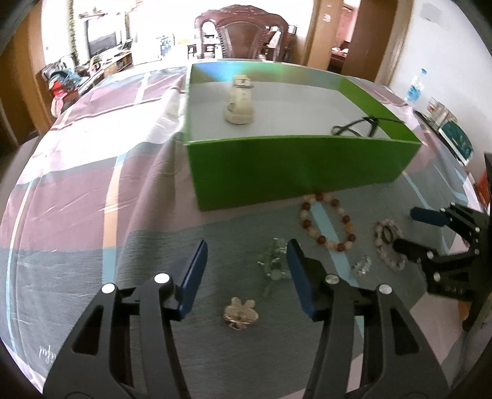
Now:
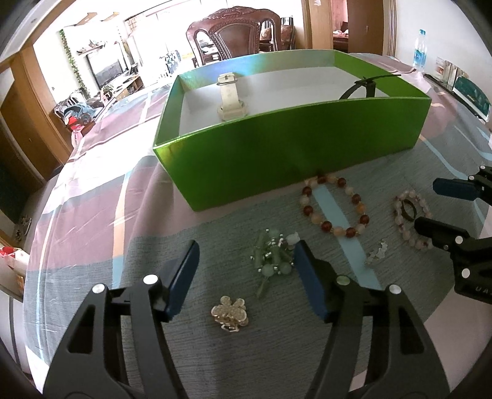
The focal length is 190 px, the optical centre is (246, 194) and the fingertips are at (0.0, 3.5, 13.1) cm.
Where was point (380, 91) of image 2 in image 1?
[382, 131]
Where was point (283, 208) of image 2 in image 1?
[285, 219]
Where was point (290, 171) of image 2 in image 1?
[292, 186]
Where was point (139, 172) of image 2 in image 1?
[136, 158]
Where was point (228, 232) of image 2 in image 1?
[235, 236]
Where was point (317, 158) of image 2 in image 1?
[317, 178]
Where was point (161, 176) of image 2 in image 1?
[164, 167]
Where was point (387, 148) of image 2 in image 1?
[375, 178]
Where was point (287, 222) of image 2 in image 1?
[288, 232]
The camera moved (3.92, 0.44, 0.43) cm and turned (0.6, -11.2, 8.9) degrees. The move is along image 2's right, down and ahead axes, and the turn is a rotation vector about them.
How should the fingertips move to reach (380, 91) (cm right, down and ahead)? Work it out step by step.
Same point in image 1: (382, 131)
Lens distortion: too large to triangulate
Depth ≈ 18.9 cm
Right of the camera ≈ 19.1 cm
Down from the camera ≈ -14.7 cm
From the fingertips = (right, down, depth) − fingertips = (19.1, -14.7, 18.9) − (0.0, 3.5, 13.1) = (19.1, -18.2, 5.8) cm
Would the fingertips close on that exact spot? no
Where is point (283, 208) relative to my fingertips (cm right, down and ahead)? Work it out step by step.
Same point in image 1: (285, 219)
Lens distortion: small
With the camera's turn undone = (285, 219) rotated by (-0.6, 11.2, -8.9) degrees = (330, 213)
Disparity in x = 330 − 283 = 47 px
Pixels from centre = 330 − 246 = 84 px
Depth = (focal length × move right − pixels from centre × move ahead) ÷ disparity = (190 × 3.92 − 84 × 0.43) ÷ 47 = (744.8 − 36.12) ÷ 47 = 708.68 ÷ 47 = 15.1 cm
Right of the camera = (x − centre x) × depth ÷ focal length = (283 − 246) × 15.1 ÷ 190 = 2.9 cm
Down from the camera = (y − centre y) × depth ÷ focal length = (208 − 194) × 15.1 ÷ 190 = 1.1 cm
From the fingertips = (right, down, depth) − fingertips = (2.9, 1.1, 15.1) − (0.0, 3.5, 13.1) = (2.9, -2.4, 2.0) cm
Would the fingertips close on that exact spot? no
